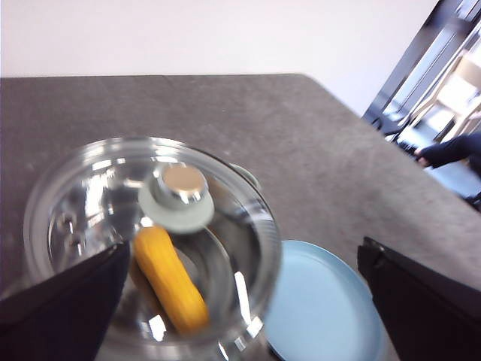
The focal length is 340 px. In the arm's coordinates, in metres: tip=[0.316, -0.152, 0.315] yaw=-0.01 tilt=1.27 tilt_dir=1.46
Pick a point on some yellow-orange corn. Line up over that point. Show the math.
Yellow-orange corn: at (170, 280)
Where the gripper would land: below the picture
Offset right in the picture ≈ -0.014 m
Offset up in the picture ≈ 0.105 m
Picture right, in the arm's axes = (cos(yaw), sin(yaw)) = (cos(-0.01), sin(-0.01)) = (1.000, -0.010)
Picture up, in the arm's axes = (-sin(yaw), cos(yaw)) = (0.010, 1.000)
Move = offset right × picture right + offset up × picture up = -0.014 × (1.000, -0.010) + 0.105 × (0.010, 1.000) = (-0.013, 0.105) m
New position = tip + move = (0.316, -0.152) + (-0.013, 0.105) = (0.303, -0.047) m
Length of the move = √((-0.013)² + 0.105²) = 0.106 m
Lined up to begin with (within 0.02 m)? 0.106 ≥ 0.02, so no
